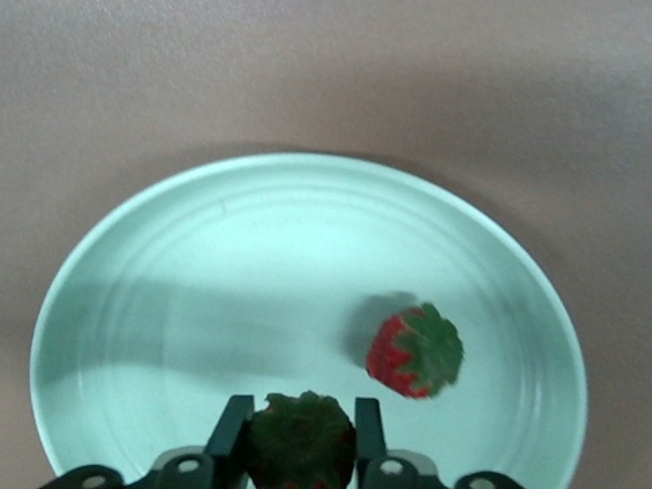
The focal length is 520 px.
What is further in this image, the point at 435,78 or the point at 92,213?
the point at 92,213

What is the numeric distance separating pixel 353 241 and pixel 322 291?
0.023 metres

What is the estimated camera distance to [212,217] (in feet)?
0.595

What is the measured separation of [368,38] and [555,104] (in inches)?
2.59

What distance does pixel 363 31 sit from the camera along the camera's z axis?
0.168 meters

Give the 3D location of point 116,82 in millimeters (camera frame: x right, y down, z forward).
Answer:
(-71, -55, 178)

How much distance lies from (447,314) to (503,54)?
0.092 metres

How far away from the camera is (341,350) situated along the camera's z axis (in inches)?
7.97

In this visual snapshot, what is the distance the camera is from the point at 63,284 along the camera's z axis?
0.177m

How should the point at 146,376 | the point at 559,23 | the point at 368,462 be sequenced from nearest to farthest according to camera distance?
the point at 368,462
the point at 559,23
the point at 146,376

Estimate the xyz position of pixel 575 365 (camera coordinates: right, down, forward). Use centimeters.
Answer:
(8.4, 4.1, 17.4)

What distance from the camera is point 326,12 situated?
0.167 meters

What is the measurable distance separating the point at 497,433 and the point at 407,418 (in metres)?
0.036

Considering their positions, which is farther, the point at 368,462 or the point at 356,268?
the point at 356,268

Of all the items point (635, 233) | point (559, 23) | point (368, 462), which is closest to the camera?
point (368, 462)

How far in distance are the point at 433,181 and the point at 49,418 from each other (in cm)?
16.7

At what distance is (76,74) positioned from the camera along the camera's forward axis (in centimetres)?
17.8

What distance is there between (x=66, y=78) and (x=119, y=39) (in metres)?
0.024

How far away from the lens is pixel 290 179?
0.562 ft

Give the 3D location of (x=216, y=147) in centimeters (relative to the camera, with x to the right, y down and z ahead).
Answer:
(-3.8, -3.4, 18.3)

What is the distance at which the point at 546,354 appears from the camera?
183 millimetres

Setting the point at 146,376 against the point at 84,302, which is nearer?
the point at 84,302

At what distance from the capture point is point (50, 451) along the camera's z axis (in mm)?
197
